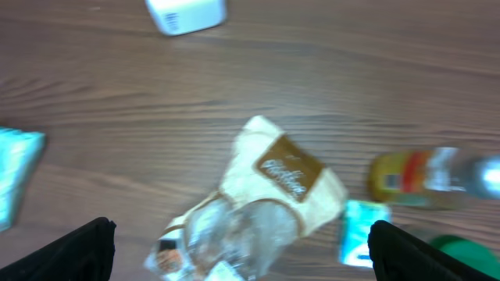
**gap between jaw tips and the bottle located at 438,178? (Unit: centimeters) Round it.**
The gap is 19 cm.

**Operator question: is the mint-green packet located at 21,144 on the right of the gripper? Answer yes or no.**
No.

**What forward distance along the tool axis separates the fingertips from the mint-green packet located at 21,144? (Unit: centimeters) Round it.**
21 cm more.

